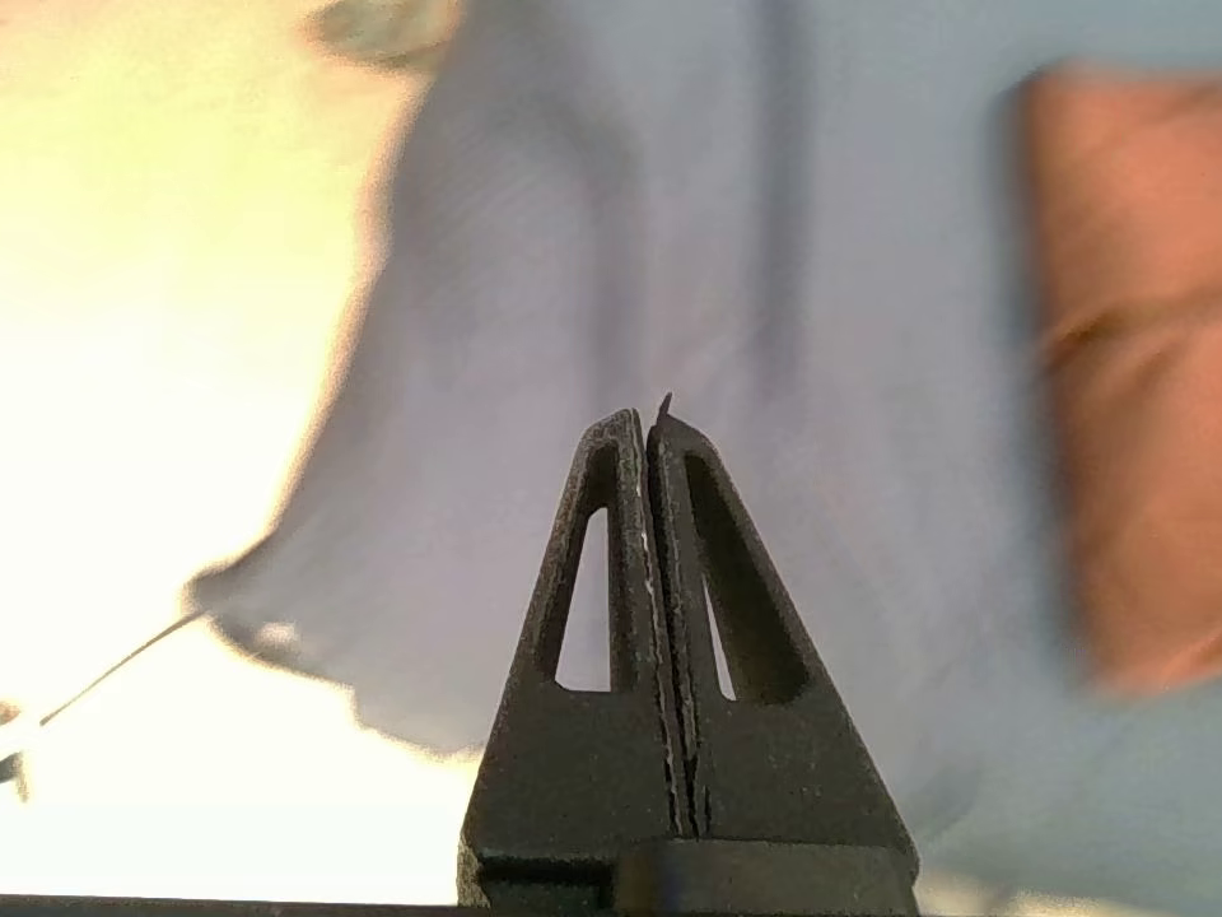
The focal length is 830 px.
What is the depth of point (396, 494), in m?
0.350
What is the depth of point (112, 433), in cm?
92.0
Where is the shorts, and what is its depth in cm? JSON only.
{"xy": [1204, 381], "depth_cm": 35.9}
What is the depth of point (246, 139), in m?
0.975
